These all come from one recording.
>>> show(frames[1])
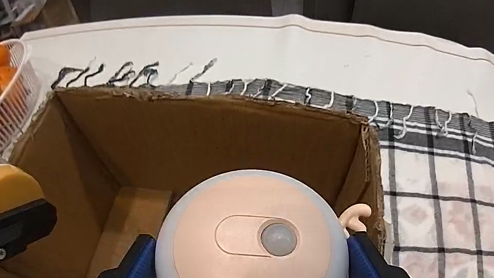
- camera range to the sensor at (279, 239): 9.7 centimetres
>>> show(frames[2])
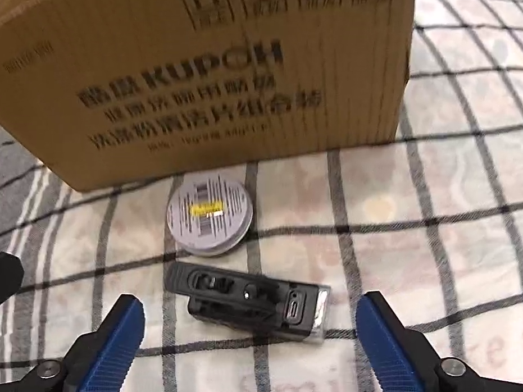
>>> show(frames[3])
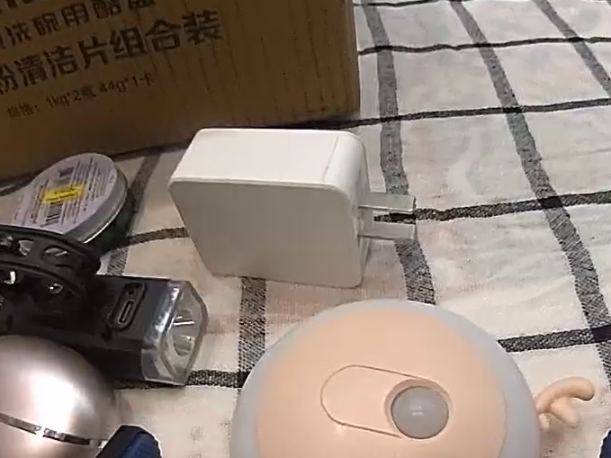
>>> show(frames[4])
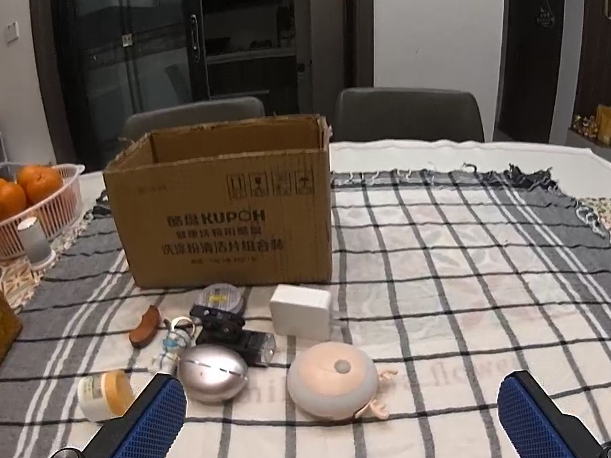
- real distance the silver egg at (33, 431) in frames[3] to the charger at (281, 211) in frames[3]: 8.8 centimetres
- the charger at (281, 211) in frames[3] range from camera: 14.7 centimetres
